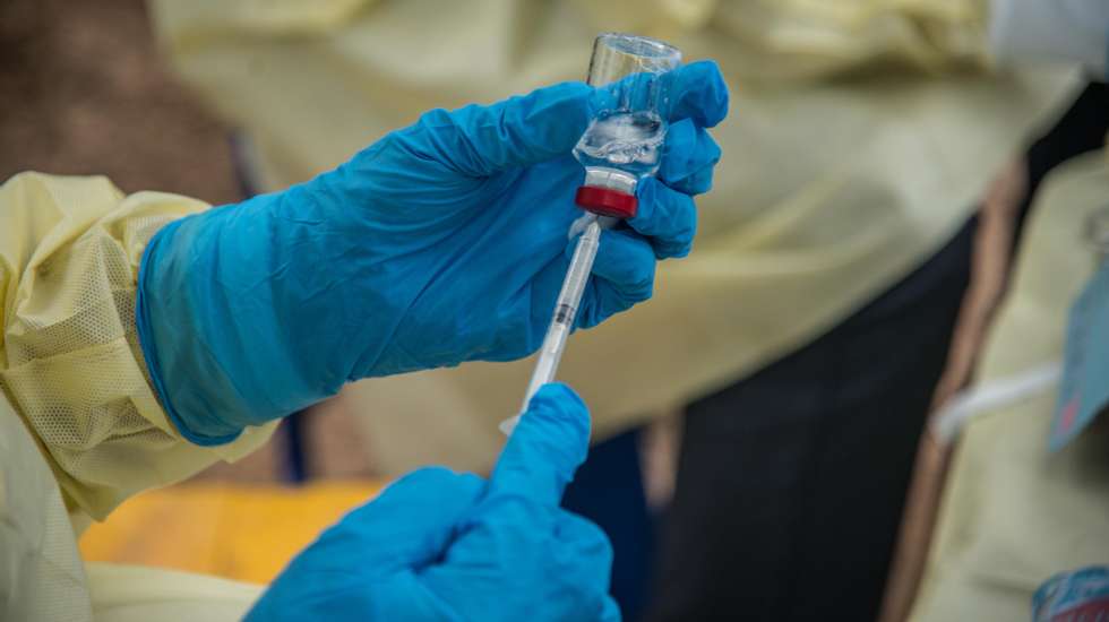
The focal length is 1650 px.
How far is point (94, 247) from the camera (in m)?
0.527
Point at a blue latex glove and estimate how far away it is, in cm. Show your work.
Pixel: (409, 257)
Opposite edges: (146, 356), (725, 112)
Span in the image = √((725 − 146)² + (356 − 112)²) = 628 px
Real span ≈ 20.5 cm
Distance = focal length × real span / span in the image = 1650 × 20.5 / 628 = 53.9 cm
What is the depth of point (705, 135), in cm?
52.2
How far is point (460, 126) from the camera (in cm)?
51.9
